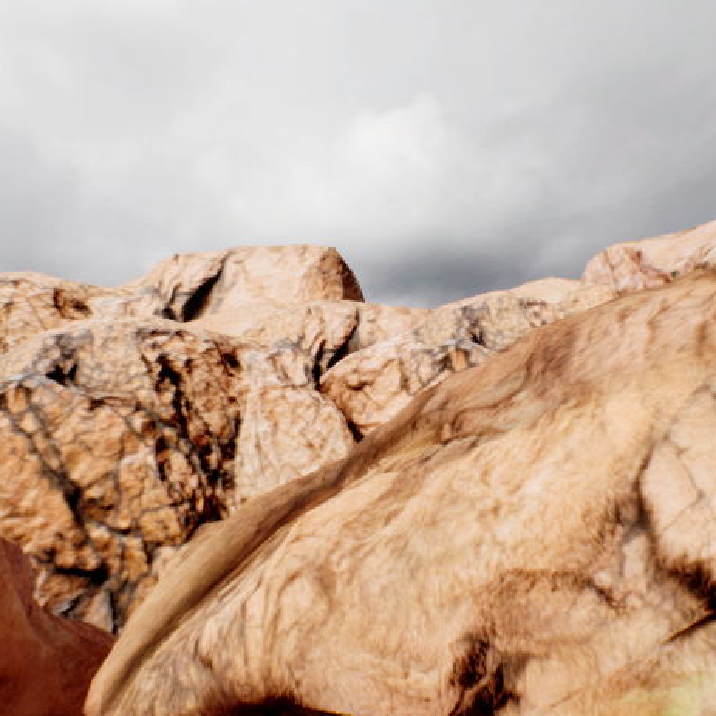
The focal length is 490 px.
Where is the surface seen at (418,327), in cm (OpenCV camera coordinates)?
(551, -272, 4335)

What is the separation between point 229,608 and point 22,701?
6.77m

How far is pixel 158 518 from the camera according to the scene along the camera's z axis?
28934 millimetres

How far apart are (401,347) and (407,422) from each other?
31.5 m

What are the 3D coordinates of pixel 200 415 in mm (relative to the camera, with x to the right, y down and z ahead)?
(-9932, 3678, 33292)

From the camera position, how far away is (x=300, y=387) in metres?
40.2

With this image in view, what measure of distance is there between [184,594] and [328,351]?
33.6m

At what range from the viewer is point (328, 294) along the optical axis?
72.1 meters

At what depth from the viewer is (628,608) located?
473 cm

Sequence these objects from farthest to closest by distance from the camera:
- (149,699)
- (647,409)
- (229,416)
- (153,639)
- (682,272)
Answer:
1. (682,272)
2. (229,416)
3. (153,639)
4. (149,699)
5. (647,409)

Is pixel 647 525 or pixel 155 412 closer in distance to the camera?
pixel 647 525

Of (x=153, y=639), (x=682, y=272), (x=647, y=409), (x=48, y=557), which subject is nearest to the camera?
(x=647, y=409)

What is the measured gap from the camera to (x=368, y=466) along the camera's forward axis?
9.77 metres

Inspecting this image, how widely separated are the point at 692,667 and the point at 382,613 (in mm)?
3069

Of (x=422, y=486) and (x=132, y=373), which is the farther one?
(x=132, y=373)

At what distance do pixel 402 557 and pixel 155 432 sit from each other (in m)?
28.3

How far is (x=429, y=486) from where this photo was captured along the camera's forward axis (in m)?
5.70

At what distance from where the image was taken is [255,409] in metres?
36.0

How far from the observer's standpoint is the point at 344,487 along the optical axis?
9994mm

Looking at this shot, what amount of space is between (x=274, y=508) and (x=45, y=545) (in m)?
23.2

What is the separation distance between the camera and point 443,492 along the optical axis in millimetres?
5512

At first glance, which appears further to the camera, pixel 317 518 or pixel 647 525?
pixel 317 518

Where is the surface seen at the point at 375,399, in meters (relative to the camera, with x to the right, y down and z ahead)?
(1.54, 3.31, 39.32)
